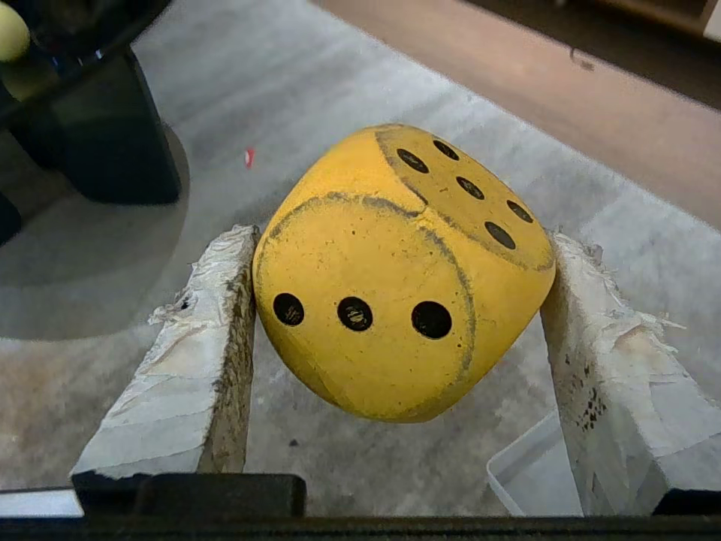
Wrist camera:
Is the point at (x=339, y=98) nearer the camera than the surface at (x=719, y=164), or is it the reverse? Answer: It's the surface at (x=719, y=164).
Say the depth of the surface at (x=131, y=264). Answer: 944 millimeters from the camera.
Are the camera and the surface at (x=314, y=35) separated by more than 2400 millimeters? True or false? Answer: false
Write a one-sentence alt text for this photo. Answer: A worn yellow die with black pips sits between two tattered white gripper jaws above a grey surface.
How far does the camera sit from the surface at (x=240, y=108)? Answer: About 1211 millimeters from the camera.
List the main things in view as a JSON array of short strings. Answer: ["yellow die with black pips", "two white, worn gripper jaws", "dark object at the upper left", "small red and white scrap", "translucent plastic item at the lower right", "grey floor surface"]
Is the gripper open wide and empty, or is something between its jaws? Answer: Something is between the gripper's jaws.
